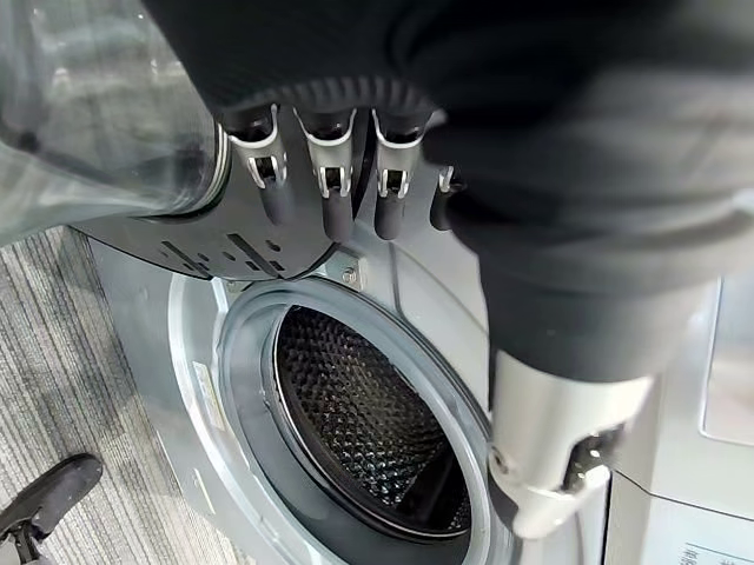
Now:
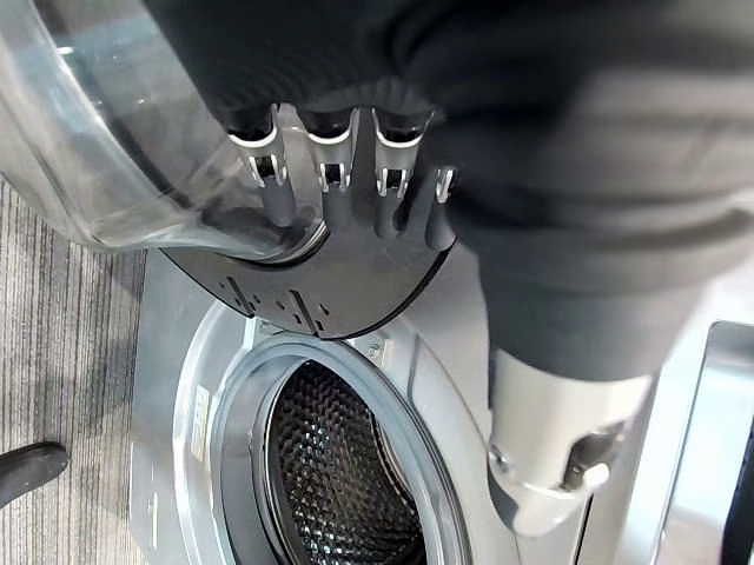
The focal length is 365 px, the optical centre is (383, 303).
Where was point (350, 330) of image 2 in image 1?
[311, 259]
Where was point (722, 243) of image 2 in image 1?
on the gripper
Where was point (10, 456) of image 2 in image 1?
[42, 479]
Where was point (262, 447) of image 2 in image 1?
[278, 400]
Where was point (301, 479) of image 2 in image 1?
[328, 415]
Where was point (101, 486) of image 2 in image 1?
[145, 476]
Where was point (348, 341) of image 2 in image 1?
[318, 273]
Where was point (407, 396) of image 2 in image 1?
[397, 312]
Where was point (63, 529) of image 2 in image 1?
[124, 523]
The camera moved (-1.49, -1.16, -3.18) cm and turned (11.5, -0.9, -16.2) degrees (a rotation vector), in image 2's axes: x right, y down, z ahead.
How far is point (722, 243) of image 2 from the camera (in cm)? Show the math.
Match in image 1: it moves with the camera, so can't triangulate
Estimated depth ≈ 5.6 cm
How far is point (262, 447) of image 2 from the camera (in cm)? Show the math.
Match in image 1: (278, 400)
Lens distortion: small
Corrected for the turn = (278, 400) rotated by (-11.5, 0.9, 16.2) degrees = (242, 446)
Disparity in x = 242 − 262 = -20 px
Pixels from centre = 242 − 383 = -141 px
Depth = (focal length × move right − pixels from centre × move ahead) ÷ disparity = (365 × (-1.49) − (-141) × (-3.18)) ÷ (-20) = (-543.85 − 448.38) ÷ (-20) = -992.23 ÷ (-20) = 49.6 cm
